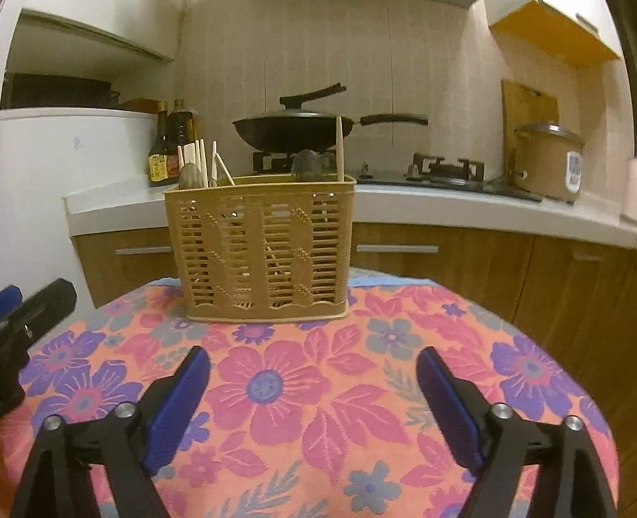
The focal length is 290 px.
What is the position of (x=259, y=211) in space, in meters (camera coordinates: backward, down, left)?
(-0.253, -0.043, 0.053)

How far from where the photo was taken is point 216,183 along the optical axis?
0.304 m

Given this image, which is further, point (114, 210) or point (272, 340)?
point (114, 210)

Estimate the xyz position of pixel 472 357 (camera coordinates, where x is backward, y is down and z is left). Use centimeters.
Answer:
(-23.7, 9.3, -14.9)

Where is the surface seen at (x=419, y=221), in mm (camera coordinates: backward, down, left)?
(-446, -62, -164)

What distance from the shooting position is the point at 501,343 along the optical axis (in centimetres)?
25.2

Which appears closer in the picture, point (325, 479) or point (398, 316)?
point (325, 479)

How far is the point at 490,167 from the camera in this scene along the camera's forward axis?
0.950 metres

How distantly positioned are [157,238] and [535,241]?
29.15 inches

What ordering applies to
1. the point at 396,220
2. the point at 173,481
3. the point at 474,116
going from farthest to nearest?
the point at 474,116 > the point at 396,220 > the point at 173,481

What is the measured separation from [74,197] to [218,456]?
2.132ft

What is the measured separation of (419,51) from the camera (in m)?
0.813

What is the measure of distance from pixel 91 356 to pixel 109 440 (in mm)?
258

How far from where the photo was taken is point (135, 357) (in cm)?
23.2

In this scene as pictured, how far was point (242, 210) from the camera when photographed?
0.251 meters

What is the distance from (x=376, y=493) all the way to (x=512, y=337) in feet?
0.757

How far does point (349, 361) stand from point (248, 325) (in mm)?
116

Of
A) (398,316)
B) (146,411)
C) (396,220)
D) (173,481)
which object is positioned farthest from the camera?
(396,220)

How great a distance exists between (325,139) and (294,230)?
0.472 m

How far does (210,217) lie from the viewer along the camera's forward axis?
9.91 inches

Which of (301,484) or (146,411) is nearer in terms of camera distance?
(146,411)

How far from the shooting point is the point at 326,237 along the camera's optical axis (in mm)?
273

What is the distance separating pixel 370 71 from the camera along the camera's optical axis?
2.823ft
